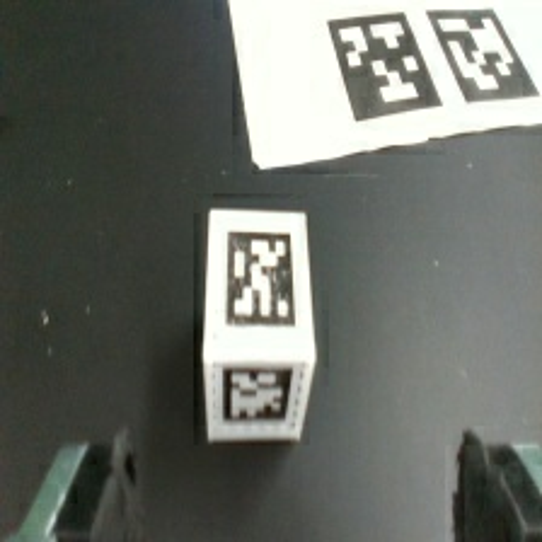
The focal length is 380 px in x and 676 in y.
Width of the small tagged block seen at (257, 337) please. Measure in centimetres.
3.0 centimetres.
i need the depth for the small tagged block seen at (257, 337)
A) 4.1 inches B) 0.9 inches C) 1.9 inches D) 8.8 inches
A) 4.1 inches
